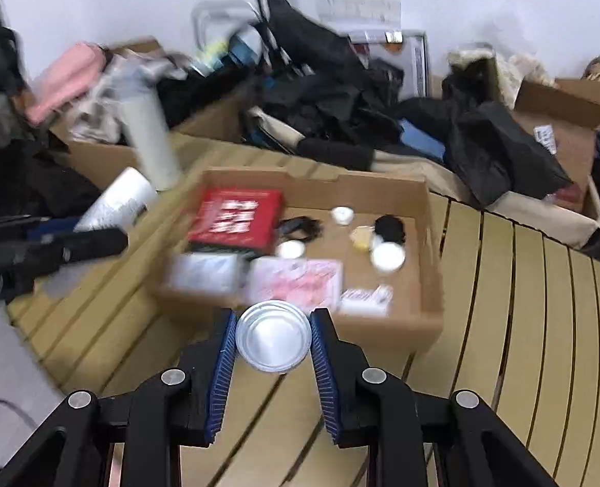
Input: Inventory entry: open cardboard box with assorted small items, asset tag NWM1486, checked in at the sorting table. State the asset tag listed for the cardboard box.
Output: NWM1486
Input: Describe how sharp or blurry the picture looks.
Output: The image is blurry overall, with visible motion blur toward the left side.
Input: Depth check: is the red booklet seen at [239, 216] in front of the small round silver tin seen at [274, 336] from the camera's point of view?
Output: no
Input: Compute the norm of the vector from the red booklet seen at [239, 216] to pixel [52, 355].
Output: 332 mm
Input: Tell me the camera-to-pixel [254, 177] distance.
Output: 429 mm
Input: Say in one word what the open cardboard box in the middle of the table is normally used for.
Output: Storage
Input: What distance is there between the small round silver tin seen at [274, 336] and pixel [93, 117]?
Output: 830 mm
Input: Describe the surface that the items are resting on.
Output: A yellowish slatted surface with dark gaps
